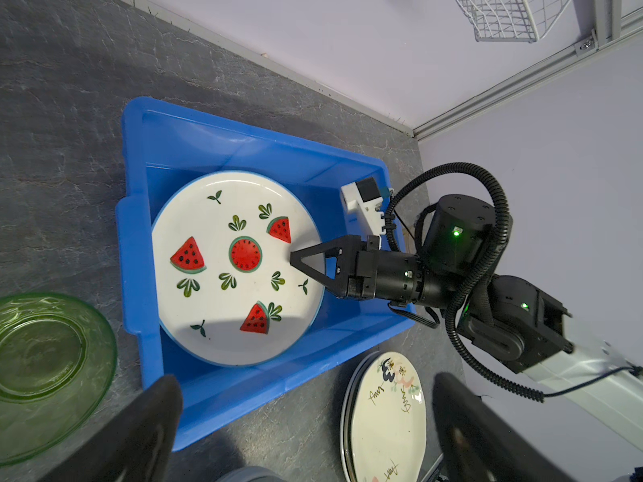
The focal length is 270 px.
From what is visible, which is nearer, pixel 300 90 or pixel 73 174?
pixel 73 174

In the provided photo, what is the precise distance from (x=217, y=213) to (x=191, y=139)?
0.269 ft

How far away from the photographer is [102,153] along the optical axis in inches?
10.03

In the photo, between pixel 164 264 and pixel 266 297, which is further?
pixel 266 297

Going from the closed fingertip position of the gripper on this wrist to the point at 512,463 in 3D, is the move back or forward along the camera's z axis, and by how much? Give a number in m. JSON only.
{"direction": "back", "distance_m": 0.030}

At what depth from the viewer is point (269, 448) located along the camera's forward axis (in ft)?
1.070

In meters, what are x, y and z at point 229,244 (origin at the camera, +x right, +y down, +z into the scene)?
(-0.107, 0.004, 0.308)

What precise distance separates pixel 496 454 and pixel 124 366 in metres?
0.288

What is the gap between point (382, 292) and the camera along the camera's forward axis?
31.8cm

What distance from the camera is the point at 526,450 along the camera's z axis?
0.067m

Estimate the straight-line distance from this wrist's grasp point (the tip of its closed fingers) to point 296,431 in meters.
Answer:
0.322

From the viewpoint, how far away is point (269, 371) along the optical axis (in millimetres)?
266

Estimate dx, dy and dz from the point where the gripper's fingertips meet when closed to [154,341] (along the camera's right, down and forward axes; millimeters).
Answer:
(-106, 14, 83)

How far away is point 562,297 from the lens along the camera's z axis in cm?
65.6

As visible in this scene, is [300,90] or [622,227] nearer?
[300,90]

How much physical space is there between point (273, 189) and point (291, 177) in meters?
0.061

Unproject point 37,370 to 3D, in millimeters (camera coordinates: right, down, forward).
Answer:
(-223, 96, 198)

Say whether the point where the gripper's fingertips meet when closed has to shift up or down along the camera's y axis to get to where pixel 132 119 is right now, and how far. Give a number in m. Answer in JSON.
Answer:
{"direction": "up", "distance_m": 0.135}

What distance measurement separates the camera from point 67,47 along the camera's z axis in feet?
0.813

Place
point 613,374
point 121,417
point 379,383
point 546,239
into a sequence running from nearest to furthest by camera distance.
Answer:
point 121,417
point 613,374
point 379,383
point 546,239

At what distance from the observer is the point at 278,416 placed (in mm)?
342

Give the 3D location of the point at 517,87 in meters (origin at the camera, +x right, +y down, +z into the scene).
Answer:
(0.466, -0.344, 0.683)

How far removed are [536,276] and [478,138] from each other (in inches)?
13.88

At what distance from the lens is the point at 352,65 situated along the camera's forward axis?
524mm

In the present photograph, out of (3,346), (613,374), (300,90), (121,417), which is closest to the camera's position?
(121,417)

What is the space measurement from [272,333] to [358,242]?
5.50 inches

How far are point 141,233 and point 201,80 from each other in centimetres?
25.6
